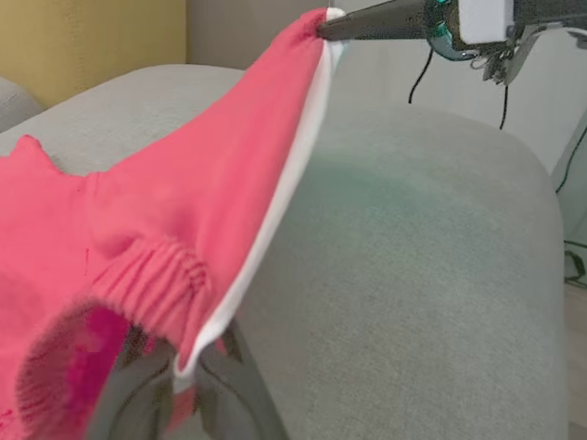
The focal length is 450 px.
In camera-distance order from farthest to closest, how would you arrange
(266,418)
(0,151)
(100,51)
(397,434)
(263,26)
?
(263,26) → (100,51) → (0,151) → (397,434) → (266,418)

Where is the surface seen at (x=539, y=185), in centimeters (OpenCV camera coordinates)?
(21.2, -2.8, 46.1)

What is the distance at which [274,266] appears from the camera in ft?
0.92

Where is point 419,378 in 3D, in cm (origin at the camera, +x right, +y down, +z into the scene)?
(6.3, 8.1, 24.5)

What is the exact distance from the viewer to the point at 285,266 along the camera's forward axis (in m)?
0.28

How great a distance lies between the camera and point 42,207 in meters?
0.27

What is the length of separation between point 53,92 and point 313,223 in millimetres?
525

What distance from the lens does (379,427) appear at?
0.22 metres

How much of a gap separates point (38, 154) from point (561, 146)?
0.94 metres

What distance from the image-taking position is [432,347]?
265mm

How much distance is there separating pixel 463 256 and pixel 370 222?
63 millimetres

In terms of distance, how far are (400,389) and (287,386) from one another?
0.193ft

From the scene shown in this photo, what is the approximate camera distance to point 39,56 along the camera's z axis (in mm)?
615

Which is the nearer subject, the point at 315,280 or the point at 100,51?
the point at 315,280

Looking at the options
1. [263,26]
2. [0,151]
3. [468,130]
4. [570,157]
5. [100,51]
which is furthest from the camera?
[570,157]

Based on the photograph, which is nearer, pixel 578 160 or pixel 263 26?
pixel 263 26

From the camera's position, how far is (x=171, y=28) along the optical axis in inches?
30.70

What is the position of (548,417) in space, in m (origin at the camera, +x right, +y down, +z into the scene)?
(0.128, 0.101, 0.254)

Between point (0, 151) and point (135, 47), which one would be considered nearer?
point (0, 151)

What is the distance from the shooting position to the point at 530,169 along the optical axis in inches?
18.95

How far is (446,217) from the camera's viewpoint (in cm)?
37.0

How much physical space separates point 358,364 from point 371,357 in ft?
0.03

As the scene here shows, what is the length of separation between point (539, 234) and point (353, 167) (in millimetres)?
145
